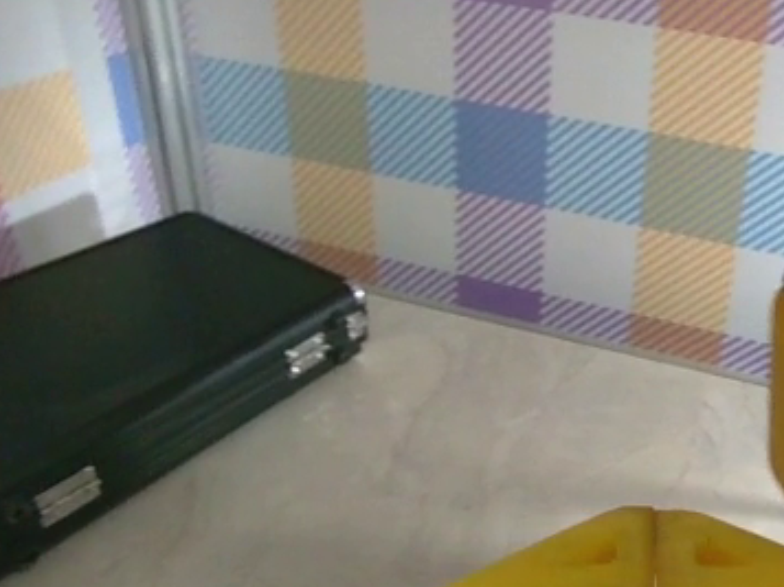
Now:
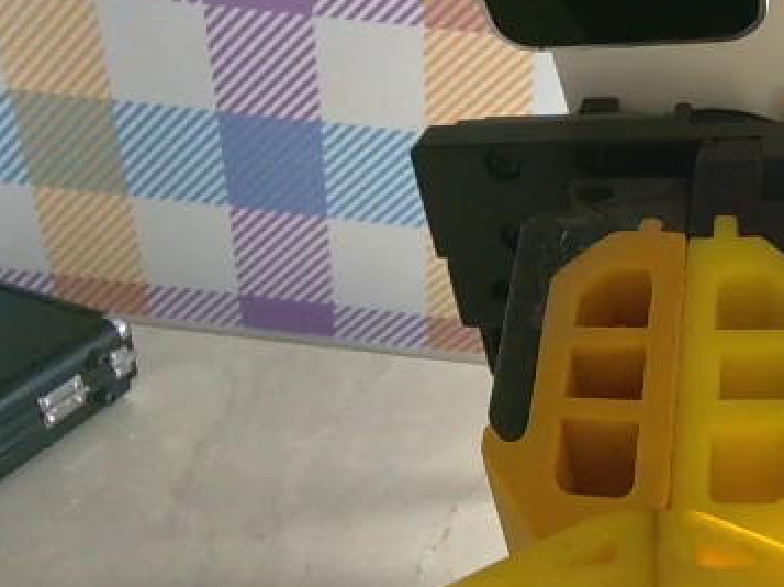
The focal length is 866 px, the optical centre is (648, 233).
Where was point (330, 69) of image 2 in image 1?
[563, 64]
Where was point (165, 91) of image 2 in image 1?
[413, 77]
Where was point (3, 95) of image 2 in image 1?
[276, 74]
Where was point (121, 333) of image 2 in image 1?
[358, 298]
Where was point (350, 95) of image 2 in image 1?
[579, 90]
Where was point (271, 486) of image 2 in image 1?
[479, 460]
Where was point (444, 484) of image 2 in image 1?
[641, 481]
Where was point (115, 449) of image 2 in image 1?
[344, 405]
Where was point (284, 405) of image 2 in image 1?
[494, 384]
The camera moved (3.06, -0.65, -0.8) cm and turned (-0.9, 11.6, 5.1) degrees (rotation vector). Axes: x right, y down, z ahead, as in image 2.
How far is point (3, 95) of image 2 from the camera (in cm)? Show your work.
In image 1: (276, 74)
Lens distortion: too large to triangulate
Estimated depth ~ 71.4 cm
